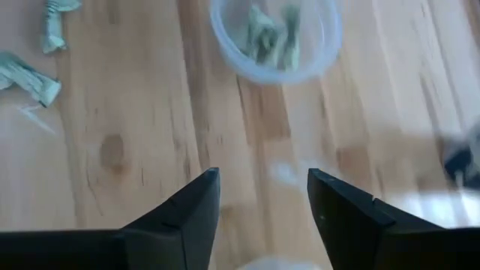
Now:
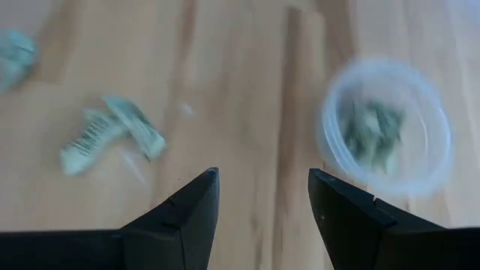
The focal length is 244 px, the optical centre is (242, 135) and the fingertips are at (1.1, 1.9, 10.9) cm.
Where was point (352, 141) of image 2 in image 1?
[253, 44]
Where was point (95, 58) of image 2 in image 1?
out of view
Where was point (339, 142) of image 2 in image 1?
[235, 50]
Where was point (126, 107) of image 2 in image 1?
[4, 57]
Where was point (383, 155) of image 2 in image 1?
[289, 51]
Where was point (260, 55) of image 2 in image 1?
out of view
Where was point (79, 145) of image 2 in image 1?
out of view
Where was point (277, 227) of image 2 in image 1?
[201, 143]
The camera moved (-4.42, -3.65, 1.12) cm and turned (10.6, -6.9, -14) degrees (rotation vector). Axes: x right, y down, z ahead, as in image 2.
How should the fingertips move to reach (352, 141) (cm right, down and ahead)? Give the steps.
In image 1: (253, 44)
Lens distortion: small
Without the rotation = (253, 44) rotated by (-10.6, 6.9, 14) degrees = (297, 100)
Disparity in x = 297 - 352 = -55 px
Pixels from centre = 297 - 242 = 55 px
Depth = (focal length · move right - pixels from centre · move ahead) / disparity = (244 · (-4.42) - 55 · 1.12) / (-55) = (-1078.48 - 61.6) / (-55) = -1140.08 / (-55) = 20.7 cm
Right of the camera = (x - centre x) · depth / focal length = (352 - 242) · 20.7 / 244 = 9.3 cm
Down from the camera = (y - centre y) · depth / focal length = (141 - 135) · 20.7 / 244 = 0.5 cm
From the fingertips = (right, down, depth) - fingertips = (9.3, 0.5, 20.7) - (1.1, 1.9, 10.9) = (8.2, -1.4, 9.8) cm
Would closing now pinch that exact spot? no
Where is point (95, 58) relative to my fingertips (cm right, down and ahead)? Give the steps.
In image 1: out of view, so can't triangulate
Estimated depth ≈ 20.1 cm
Right of the camera = (x - centre x) · depth / focal length = (95 - 242) · 20.1 / 244 = -12.1 cm
Down from the camera = (y - centre y) · depth / focal length = (58 - 135) · 20.1 / 244 = -6.3 cm
From the fingertips = (right, down, depth) - fingertips = (-12.1, -6.3, 20.1) - (1.1, 1.9, 10.9) = (-13.2, -8.2, 9.2) cm
Would closing now pinch that exact spot? no
